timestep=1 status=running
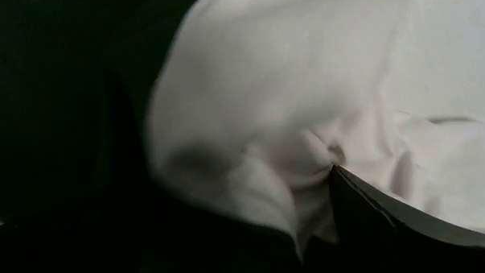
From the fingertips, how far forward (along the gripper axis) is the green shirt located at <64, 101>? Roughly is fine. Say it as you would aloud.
Eleven millimetres.
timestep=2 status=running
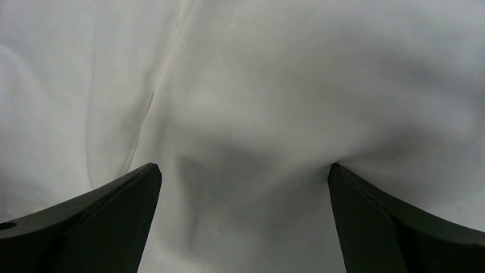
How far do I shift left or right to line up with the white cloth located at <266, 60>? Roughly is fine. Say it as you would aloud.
Right: ten millimetres.
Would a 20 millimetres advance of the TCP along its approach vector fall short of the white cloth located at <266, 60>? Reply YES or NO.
YES.
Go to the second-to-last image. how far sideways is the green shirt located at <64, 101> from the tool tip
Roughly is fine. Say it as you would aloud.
Left: seventy-three millimetres.
